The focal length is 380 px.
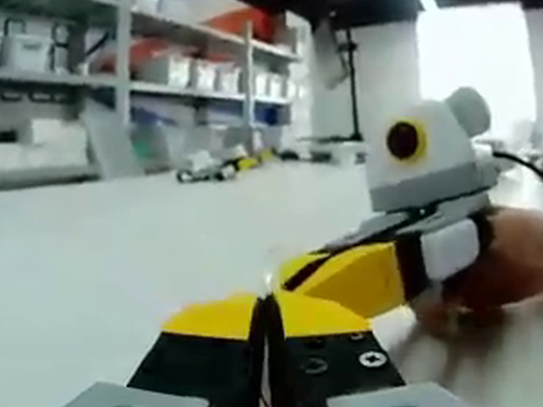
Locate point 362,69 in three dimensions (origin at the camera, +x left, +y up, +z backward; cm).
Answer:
(-127.6, 181.0, -495.5)

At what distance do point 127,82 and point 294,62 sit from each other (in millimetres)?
2713

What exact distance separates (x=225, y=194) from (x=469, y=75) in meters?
4.754

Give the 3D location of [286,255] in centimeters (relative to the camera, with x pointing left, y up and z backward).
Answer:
(-1.7, -6.0, -43.6)

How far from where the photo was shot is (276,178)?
1.120 metres

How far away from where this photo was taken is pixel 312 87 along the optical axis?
15.862ft

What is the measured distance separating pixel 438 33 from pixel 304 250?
513.3 cm

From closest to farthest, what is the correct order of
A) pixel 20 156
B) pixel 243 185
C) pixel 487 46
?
pixel 243 185 < pixel 20 156 < pixel 487 46

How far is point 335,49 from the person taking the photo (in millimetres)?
1899

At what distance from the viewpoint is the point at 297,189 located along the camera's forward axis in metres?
0.909

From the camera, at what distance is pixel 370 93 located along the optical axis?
195.40 inches

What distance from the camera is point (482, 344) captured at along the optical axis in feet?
0.693

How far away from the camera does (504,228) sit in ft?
0.693

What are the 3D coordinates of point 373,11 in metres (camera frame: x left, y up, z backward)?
(-1.429, 2.565, -4.638)

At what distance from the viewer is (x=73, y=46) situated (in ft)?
7.760

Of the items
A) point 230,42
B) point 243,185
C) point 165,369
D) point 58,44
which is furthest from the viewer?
point 230,42

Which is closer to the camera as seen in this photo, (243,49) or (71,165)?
(71,165)

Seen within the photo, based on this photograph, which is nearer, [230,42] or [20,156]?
[20,156]

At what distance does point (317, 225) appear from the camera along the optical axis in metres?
0.569

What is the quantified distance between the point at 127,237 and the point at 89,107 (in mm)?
2390

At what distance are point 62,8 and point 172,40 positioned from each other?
3.865ft

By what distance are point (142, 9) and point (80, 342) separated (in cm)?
266.1

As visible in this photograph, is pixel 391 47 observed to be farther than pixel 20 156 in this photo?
Yes
